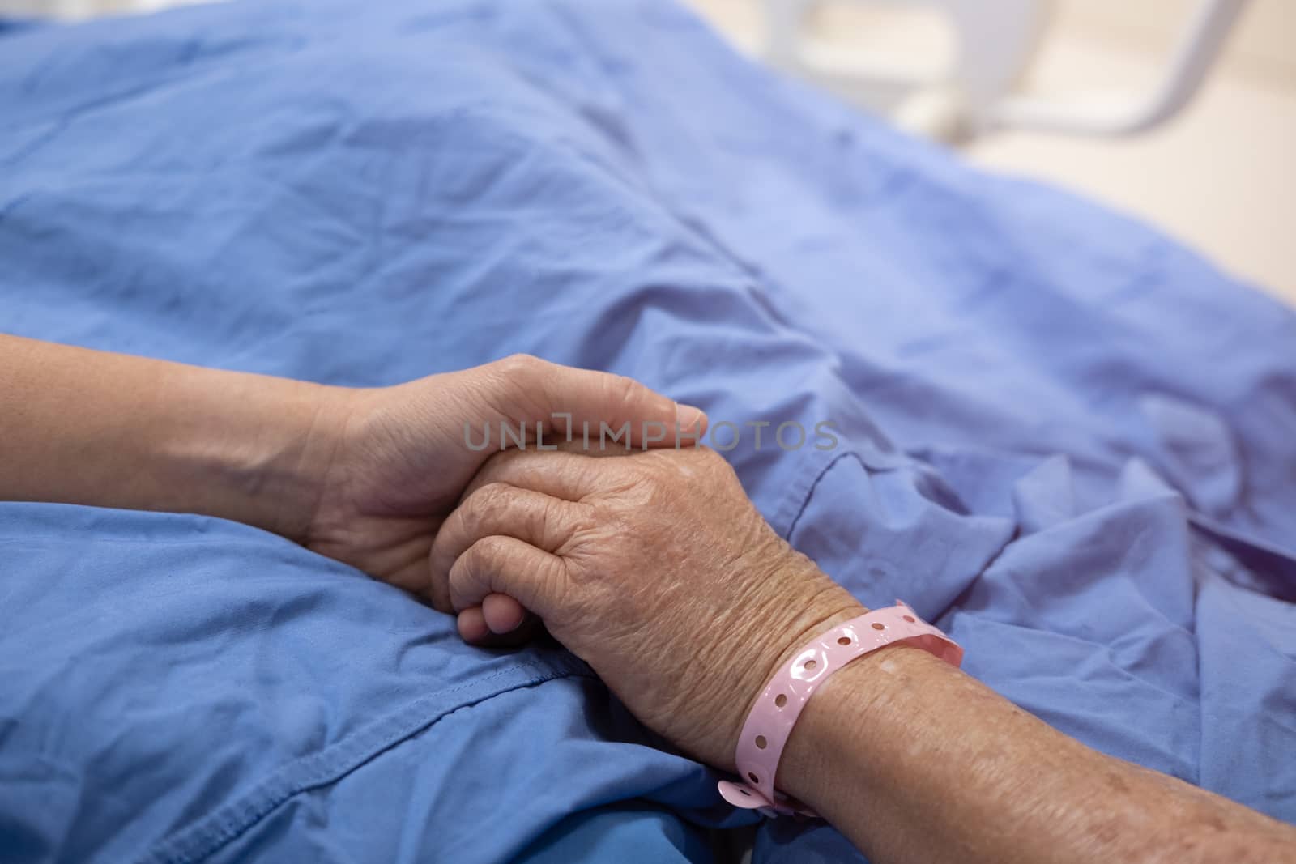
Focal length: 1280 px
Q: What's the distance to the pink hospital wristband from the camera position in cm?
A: 33
